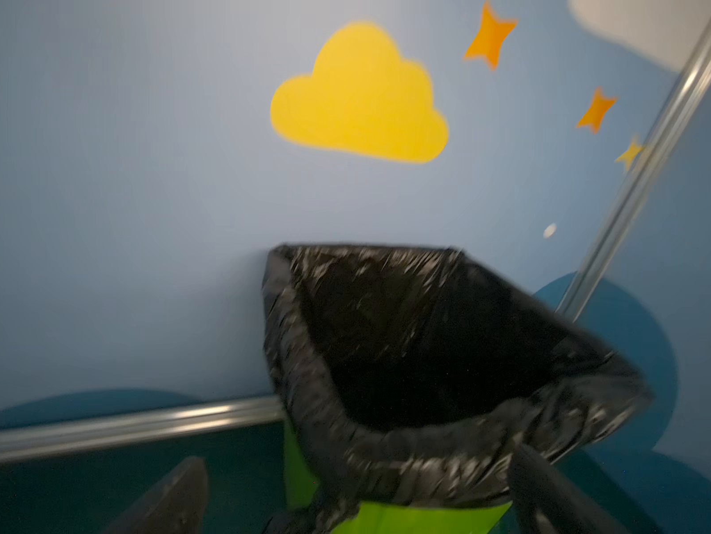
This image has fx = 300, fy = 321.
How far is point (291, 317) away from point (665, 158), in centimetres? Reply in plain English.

As the crow flies, point (291, 317) to point (665, 158) is 75.0cm.

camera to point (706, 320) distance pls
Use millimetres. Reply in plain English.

The estimated depth of point (706, 320) from the camera is 520mm.

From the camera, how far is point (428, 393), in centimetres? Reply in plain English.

Along the camera's viewing axis, point (428, 393) is 46.1cm out.

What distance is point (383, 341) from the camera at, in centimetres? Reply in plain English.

Point (383, 341) has a depth from the camera of 46.7cm.

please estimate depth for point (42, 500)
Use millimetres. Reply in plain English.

In this image, the depth of point (42, 500) is roughly 399mm.

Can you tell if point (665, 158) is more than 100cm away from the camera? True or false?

False

